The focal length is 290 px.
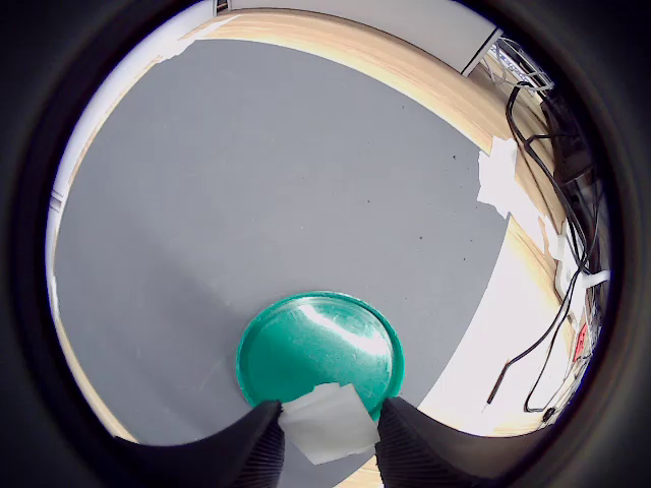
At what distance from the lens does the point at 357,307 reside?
5.50 inches

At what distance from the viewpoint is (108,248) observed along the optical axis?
5.29 inches

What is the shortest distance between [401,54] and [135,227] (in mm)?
252

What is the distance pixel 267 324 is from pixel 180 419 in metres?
0.103

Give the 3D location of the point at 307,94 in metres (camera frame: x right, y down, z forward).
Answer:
(-0.014, -0.105, 0.162)

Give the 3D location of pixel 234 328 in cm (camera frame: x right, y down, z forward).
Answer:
(-4.8, 4.0, 13.7)

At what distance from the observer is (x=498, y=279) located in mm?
155

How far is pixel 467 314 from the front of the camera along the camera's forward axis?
0.149 metres

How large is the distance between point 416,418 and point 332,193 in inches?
4.79

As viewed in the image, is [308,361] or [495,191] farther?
[495,191]

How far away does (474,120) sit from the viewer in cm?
17.4

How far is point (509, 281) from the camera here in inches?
6.13

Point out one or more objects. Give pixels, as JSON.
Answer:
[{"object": "folded white paper", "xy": [328, 422]}]

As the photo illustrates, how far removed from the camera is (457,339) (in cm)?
14.7

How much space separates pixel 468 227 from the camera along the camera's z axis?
6.19 inches

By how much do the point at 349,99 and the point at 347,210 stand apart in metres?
0.081

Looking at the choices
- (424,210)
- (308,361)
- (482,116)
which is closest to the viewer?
(308,361)

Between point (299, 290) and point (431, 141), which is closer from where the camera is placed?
point (299, 290)
